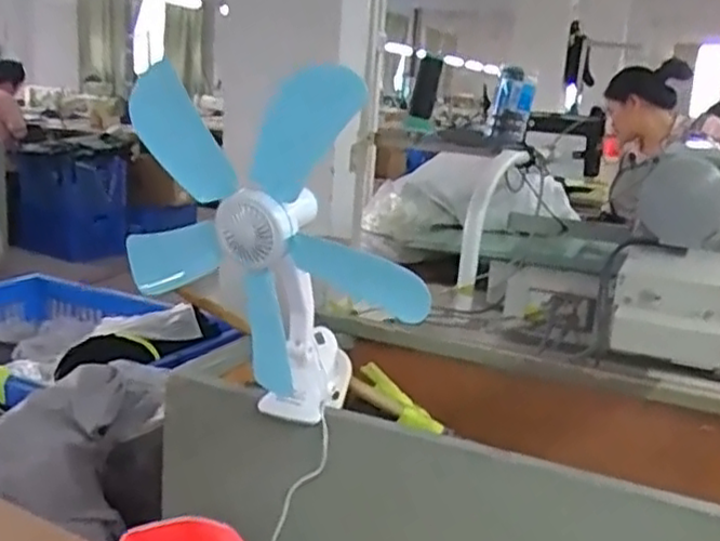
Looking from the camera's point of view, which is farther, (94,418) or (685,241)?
(94,418)

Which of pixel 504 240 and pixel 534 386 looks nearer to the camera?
pixel 534 386

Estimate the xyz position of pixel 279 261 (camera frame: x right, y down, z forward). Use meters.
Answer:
(-0.086, -0.010, 0.806)

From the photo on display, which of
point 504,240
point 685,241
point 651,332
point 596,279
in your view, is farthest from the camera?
point 504,240

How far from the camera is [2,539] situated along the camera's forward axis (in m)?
1.001

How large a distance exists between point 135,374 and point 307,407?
0.659 metres

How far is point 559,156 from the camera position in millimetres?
1690

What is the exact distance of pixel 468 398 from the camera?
3.916ft

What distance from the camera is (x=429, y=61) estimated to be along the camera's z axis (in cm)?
123.9

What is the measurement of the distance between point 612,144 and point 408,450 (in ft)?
5.696

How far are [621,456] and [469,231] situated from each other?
48.8 cm

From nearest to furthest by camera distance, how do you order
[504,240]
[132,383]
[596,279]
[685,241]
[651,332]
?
1. [651,332]
2. [685,241]
3. [596,279]
4. [132,383]
5. [504,240]

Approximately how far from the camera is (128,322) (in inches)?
65.42

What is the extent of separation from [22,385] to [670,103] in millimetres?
1965

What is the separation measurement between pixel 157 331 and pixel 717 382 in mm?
1117

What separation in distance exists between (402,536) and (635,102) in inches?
70.51

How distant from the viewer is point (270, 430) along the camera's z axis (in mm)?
945

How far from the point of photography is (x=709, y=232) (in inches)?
44.76

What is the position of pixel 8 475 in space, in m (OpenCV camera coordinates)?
(-0.539, 0.314, 1.150)

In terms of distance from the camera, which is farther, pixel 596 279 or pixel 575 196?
pixel 575 196

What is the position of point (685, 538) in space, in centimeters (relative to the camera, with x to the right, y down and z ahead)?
(34.1, 28.0, 78.5)

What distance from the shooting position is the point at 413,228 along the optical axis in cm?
179.0

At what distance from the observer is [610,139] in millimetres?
2326
